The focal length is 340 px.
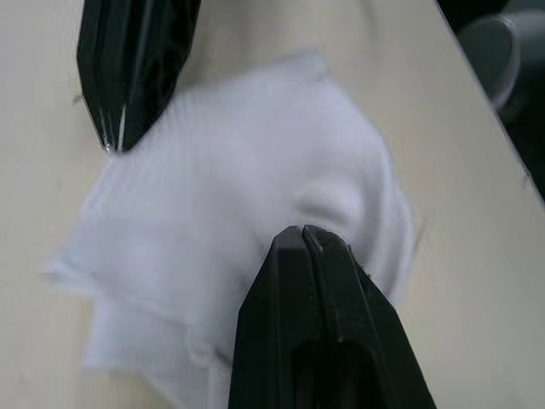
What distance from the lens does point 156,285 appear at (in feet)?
0.269

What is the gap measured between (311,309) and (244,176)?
51mm

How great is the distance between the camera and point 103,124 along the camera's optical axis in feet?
0.329

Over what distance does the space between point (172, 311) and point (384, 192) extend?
65 mm

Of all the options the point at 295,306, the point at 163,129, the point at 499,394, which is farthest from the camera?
the point at 163,129

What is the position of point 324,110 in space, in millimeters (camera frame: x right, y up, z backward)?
(18, 31, -112)

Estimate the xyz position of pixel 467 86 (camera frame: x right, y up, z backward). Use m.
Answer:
(0.074, 0.044, -0.125)

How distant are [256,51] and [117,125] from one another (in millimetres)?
73

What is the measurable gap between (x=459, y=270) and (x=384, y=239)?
0.081ft

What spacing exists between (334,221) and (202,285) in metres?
0.039

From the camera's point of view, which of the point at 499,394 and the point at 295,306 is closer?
the point at 295,306

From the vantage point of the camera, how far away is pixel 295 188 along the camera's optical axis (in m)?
0.100

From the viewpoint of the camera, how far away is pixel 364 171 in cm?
10.0

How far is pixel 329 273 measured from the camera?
0.066m

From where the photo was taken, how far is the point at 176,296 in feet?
0.264

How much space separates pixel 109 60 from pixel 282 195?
6.2 centimetres

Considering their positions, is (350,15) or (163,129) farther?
(350,15)

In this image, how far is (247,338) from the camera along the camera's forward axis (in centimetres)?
6.0

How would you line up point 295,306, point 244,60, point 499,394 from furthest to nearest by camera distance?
point 244,60, point 499,394, point 295,306

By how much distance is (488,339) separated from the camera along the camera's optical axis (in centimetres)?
8.8

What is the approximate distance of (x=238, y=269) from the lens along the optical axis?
86 millimetres

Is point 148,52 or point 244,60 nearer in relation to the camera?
point 148,52

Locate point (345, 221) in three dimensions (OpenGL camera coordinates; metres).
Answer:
(0.020, -0.005, -0.093)
